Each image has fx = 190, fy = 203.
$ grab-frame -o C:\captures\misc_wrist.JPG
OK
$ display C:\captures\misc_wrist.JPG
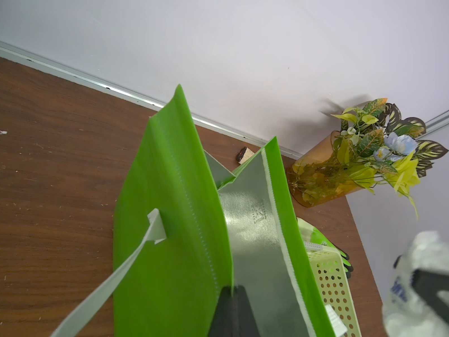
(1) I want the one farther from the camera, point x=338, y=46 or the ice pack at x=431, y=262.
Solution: Point x=338, y=46 is deeper.
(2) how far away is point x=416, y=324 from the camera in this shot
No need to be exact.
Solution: 152 mm.
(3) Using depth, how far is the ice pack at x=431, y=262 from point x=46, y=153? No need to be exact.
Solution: I'd say 493 mm.
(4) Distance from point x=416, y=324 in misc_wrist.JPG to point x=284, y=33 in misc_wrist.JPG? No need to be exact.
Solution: approx 438 mm
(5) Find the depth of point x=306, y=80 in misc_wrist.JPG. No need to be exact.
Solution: It's 468 mm away.
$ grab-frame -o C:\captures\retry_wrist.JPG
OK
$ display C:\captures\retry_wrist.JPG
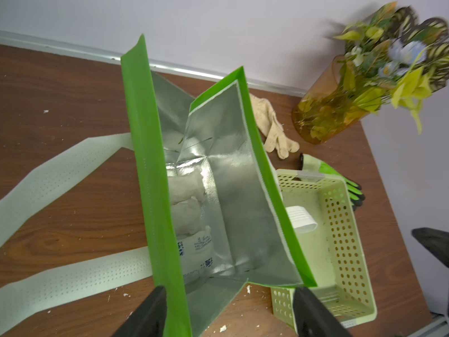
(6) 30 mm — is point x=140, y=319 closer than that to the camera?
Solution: no
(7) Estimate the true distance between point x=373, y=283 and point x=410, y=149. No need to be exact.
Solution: I'd say 444 mm.
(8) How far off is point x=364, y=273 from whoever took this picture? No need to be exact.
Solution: It's about 390 mm away.
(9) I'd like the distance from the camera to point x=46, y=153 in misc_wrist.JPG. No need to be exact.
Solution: It's roughly 307 mm from the lens.
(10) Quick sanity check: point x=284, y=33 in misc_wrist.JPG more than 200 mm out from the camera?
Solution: yes
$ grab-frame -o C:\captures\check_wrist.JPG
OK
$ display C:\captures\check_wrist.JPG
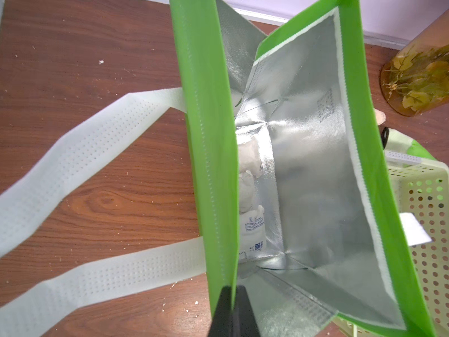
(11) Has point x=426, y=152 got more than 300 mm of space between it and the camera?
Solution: yes
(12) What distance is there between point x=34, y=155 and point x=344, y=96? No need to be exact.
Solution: Somewhere around 432 mm.
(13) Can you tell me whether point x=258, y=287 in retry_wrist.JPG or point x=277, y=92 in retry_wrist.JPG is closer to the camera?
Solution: It looks like point x=258, y=287 in retry_wrist.JPG is nearer.
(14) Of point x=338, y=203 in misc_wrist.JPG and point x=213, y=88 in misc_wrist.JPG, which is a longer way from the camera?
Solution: Farther: point x=338, y=203 in misc_wrist.JPG
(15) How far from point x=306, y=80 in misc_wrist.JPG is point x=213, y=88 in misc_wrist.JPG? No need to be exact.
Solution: 228 mm
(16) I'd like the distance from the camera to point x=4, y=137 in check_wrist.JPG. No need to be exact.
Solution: Looks like 309 mm.
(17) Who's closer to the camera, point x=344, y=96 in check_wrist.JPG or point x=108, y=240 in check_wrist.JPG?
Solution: Point x=344, y=96 in check_wrist.JPG, I think.
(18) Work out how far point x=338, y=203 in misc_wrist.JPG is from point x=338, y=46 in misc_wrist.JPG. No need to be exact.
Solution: Estimated: 498 mm.
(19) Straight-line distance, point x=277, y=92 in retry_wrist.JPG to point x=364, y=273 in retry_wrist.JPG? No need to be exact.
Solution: Approximately 527 mm.
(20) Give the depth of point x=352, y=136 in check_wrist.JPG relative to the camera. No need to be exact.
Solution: It's 145 mm away.
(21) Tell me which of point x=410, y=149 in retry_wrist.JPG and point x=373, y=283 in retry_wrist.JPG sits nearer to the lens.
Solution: Point x=373, y=283 in retry_wrist.JPG sits closer.
